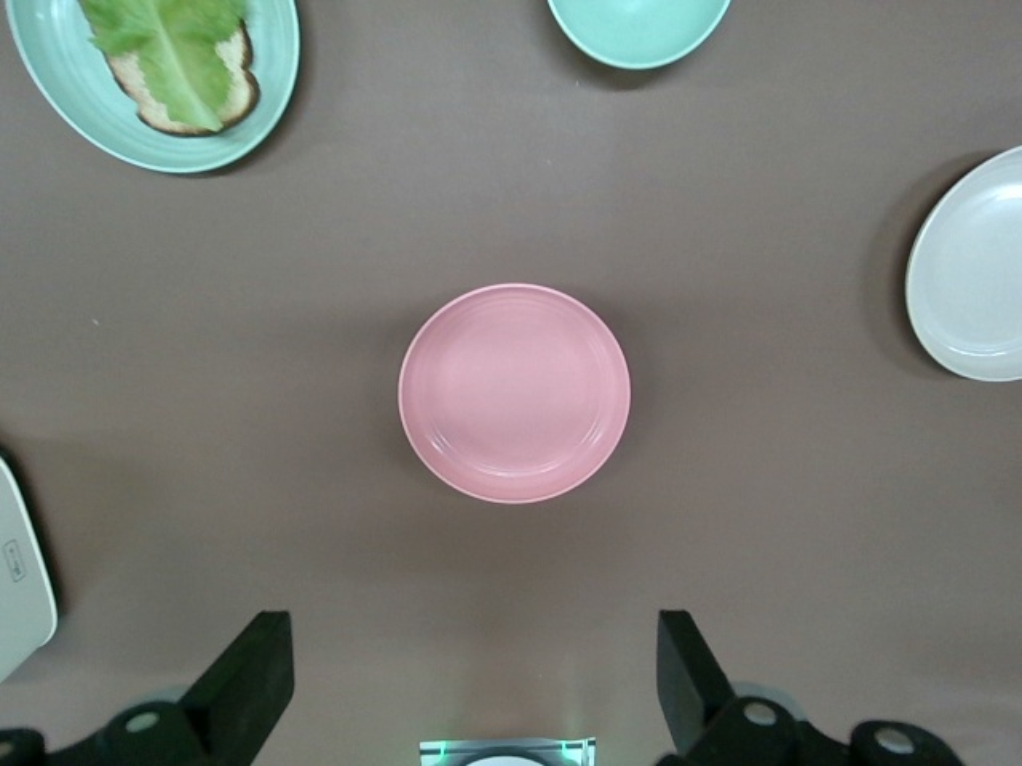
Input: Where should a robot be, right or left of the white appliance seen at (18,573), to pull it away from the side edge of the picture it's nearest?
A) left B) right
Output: B
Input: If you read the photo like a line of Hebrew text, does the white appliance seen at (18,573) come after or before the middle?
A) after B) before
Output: A
